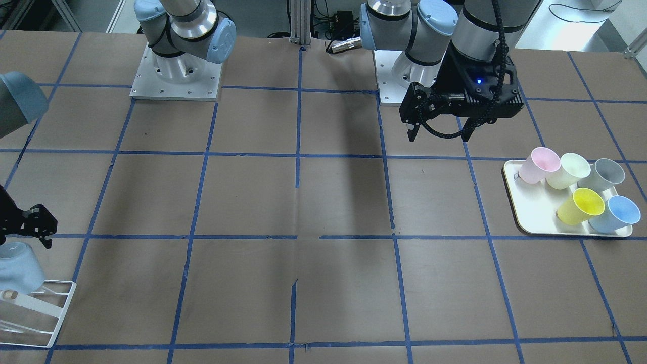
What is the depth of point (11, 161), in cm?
91.3
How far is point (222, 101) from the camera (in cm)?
105.0
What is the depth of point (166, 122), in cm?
100.1
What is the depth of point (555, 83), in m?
1.156
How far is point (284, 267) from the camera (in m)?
0.814
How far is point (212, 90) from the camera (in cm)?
105.2
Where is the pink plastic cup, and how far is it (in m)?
(541, 161), 0.942 m
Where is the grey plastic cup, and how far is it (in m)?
(605, 173), 0.917 m
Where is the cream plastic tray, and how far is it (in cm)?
(535, 205), 92.2 cm
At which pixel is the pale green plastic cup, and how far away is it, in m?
(574, 167), 0.930 m
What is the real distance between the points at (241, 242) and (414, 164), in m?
0.504
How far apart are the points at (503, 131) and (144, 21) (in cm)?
103.6
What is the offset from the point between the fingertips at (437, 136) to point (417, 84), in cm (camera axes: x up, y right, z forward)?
6.3, -5.6, -8.5
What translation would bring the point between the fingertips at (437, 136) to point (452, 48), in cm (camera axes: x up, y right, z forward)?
9.4, -2.5, -14.1
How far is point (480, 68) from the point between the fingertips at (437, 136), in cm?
17.2
